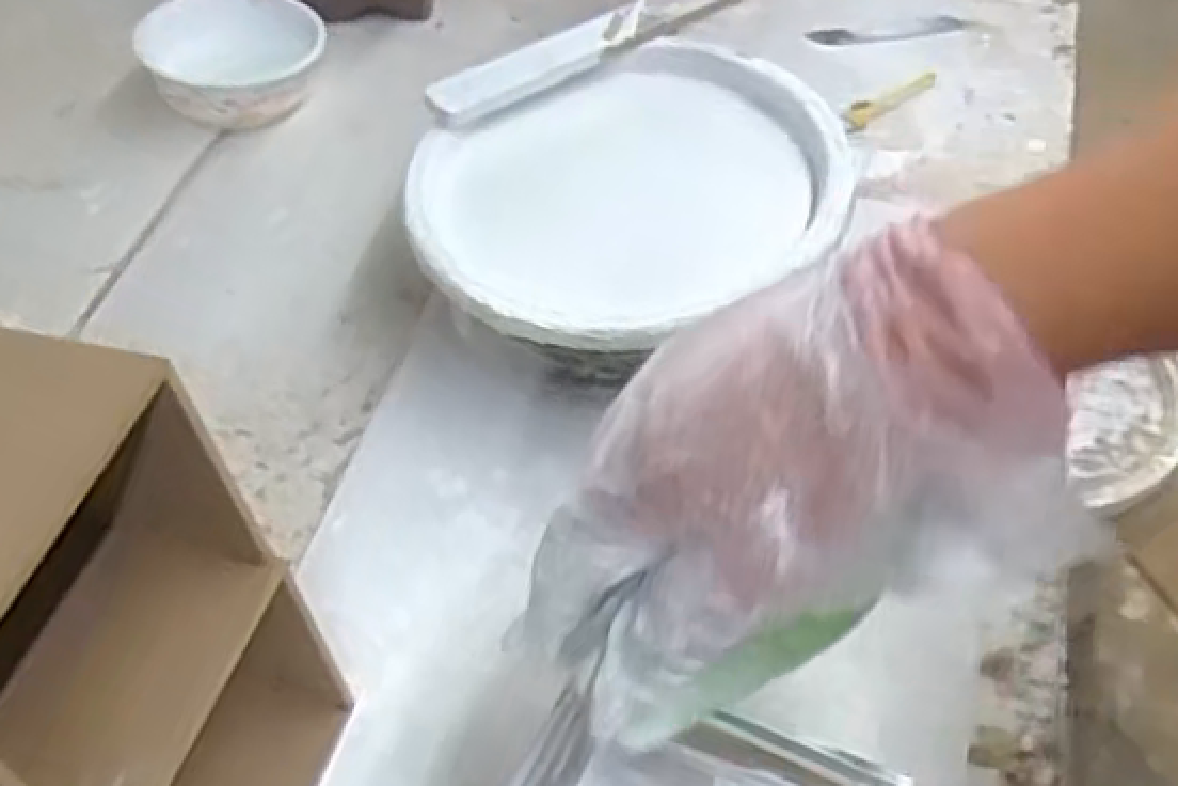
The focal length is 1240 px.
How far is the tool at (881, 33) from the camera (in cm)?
85.1
